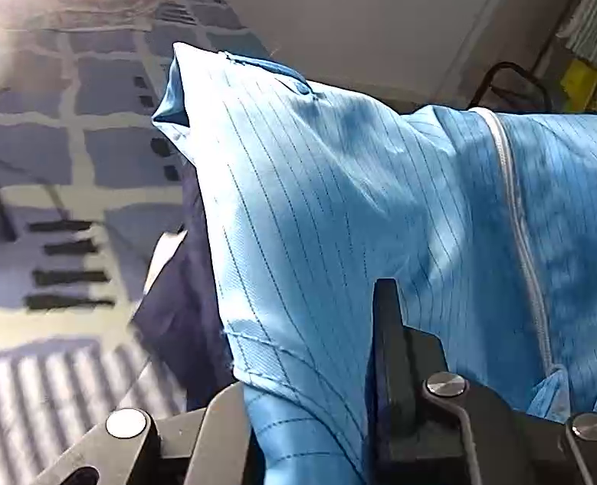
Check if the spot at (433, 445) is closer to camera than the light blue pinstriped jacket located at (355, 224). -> yes
